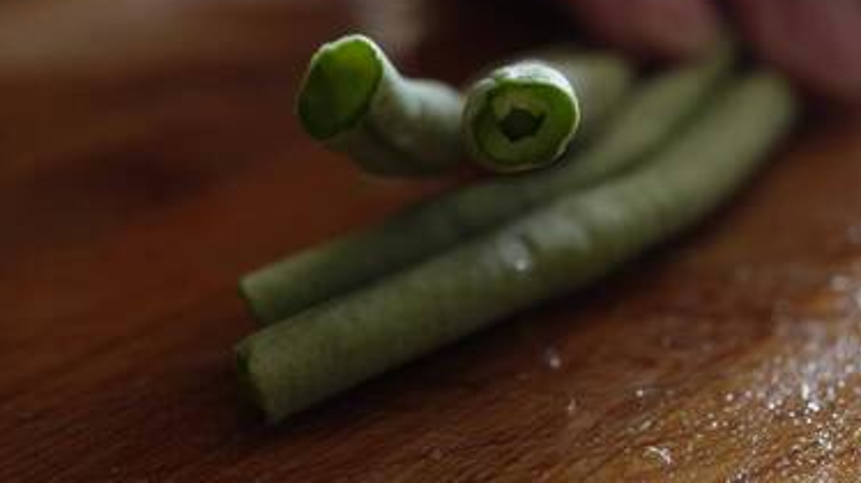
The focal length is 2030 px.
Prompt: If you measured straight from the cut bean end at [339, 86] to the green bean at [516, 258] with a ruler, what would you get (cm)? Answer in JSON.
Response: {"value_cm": 3.0}

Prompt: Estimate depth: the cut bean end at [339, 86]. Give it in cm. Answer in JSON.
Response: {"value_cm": 17.1}

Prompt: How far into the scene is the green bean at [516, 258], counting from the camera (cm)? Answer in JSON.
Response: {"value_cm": 19.2}

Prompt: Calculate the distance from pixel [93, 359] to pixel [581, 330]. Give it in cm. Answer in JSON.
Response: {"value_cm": 4.7}

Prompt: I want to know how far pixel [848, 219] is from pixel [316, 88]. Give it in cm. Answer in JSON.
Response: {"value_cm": 7.6}

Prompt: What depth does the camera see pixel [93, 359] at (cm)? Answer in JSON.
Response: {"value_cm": 19.7}

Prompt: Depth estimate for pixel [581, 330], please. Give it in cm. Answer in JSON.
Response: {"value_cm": 19.8}

